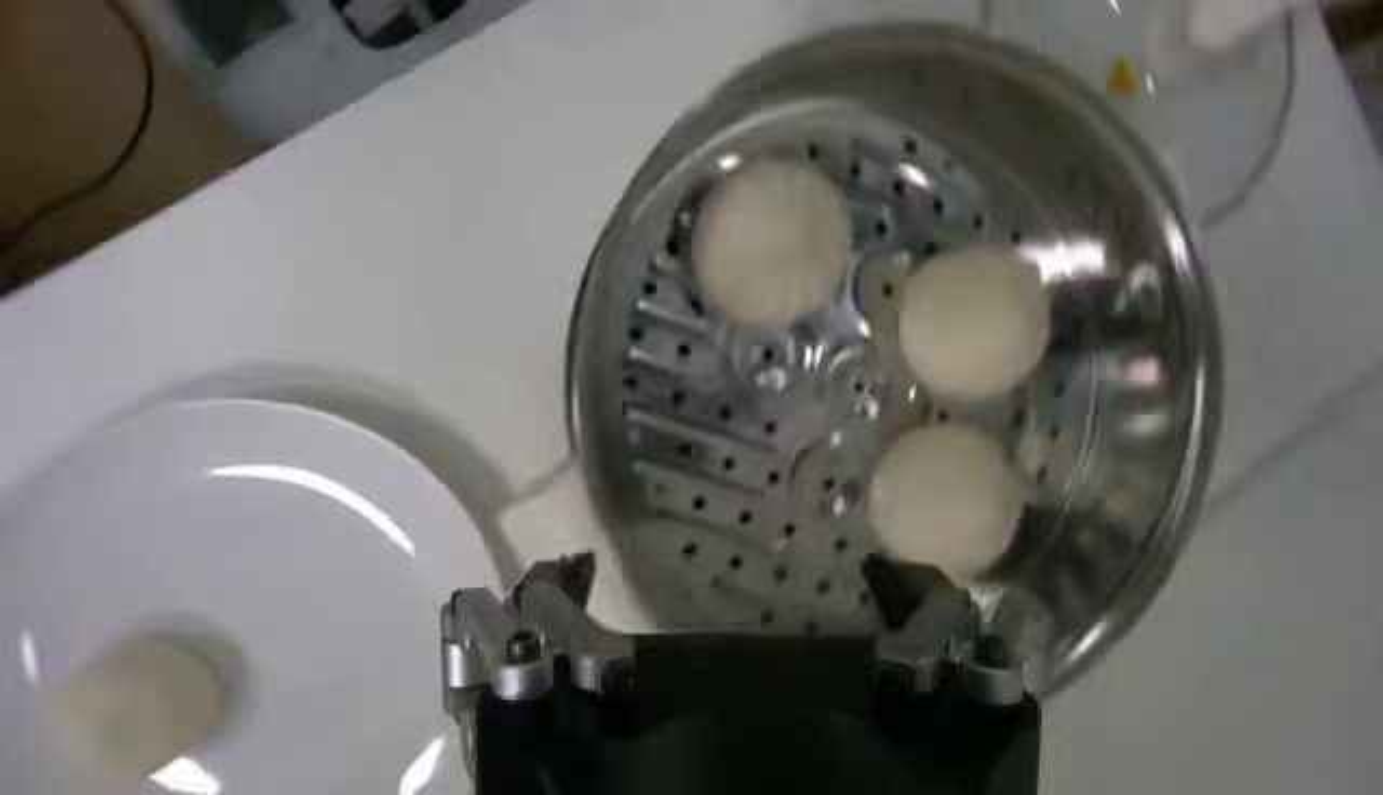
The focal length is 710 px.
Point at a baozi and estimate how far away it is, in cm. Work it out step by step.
Position in the image: (941, 495)
Edges: (875, 467), (1017, 526)
Apparent size = √((1017 − 875)² + (526 − 467)²) = 154 px
Actual size ≈ 7.4 cm
Distance from the camera = focal length × actual size ÷ apparent size = 710 × 7.4 ÷ 154 = 34.1 cm
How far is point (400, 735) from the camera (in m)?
0.458
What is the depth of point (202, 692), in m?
0.420
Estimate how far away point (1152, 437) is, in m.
0.355
